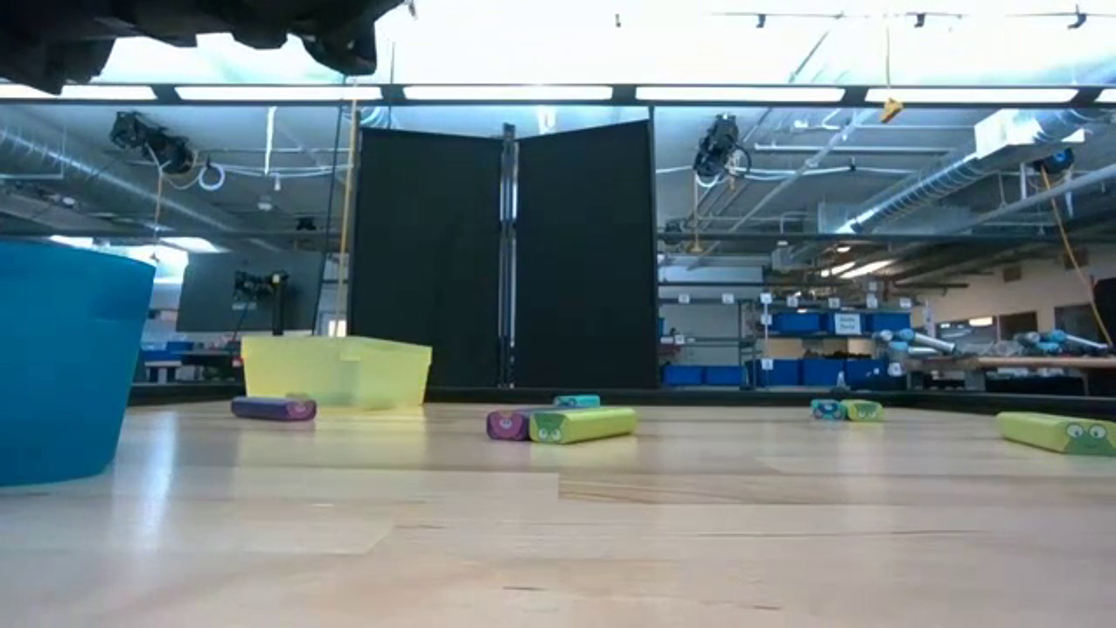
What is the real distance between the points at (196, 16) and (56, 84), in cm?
13.6
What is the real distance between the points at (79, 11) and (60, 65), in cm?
7.8
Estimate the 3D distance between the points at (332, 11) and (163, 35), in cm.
7.8
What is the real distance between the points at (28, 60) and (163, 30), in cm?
7.1
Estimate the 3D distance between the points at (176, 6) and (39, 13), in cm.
6.4
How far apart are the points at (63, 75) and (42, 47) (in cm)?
3.5
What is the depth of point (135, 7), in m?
0.238
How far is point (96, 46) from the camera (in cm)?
31.0
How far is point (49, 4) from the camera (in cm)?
23.9
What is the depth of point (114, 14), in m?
0.234
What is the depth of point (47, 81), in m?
0.300
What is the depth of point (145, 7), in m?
0.238
